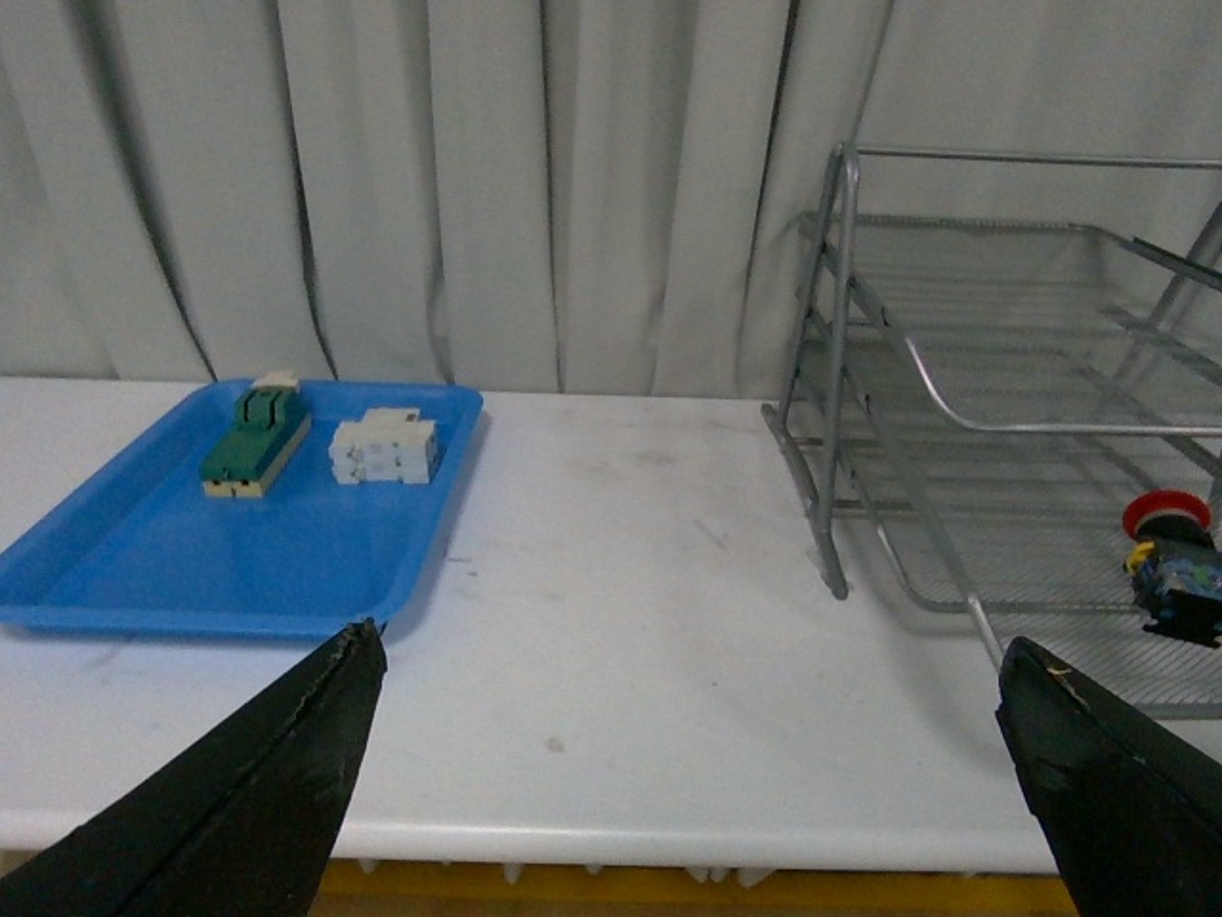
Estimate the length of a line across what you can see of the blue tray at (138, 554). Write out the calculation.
Actual span ≈ 27.4 cm
Edges: (61, 502), (443, 514)
Apparent span = √((443 - 61)² + (514 - 502)²) = 382 px
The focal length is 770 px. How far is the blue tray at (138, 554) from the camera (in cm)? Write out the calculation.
Depth = focal length · actual span / apparent span = 770 · 27.4 / 382 = 55.2 cm
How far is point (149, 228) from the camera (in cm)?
68.9
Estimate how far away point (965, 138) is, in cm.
62.9
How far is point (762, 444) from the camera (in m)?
0.69
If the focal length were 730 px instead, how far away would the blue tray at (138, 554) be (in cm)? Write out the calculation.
Depth = focal length · actual span / apparent span = 730 · 27.4 / 382 = 52.4 cm
